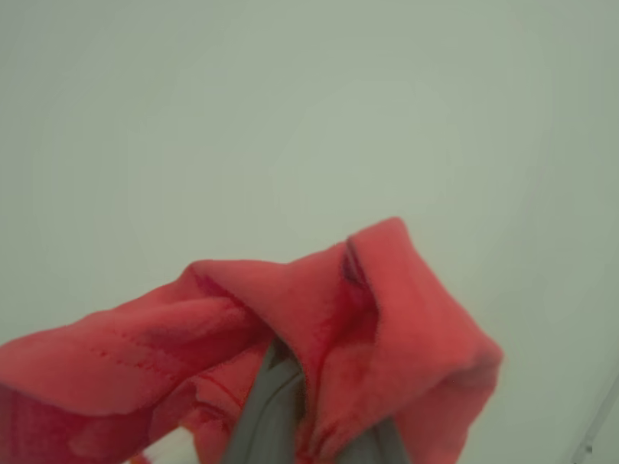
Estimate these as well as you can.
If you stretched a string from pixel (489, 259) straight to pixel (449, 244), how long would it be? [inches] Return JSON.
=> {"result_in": 4.1}
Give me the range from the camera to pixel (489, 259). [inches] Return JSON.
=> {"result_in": 24.6}
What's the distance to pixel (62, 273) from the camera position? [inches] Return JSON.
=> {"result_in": 16.3}
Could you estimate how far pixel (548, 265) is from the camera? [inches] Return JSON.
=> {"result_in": 26.8}
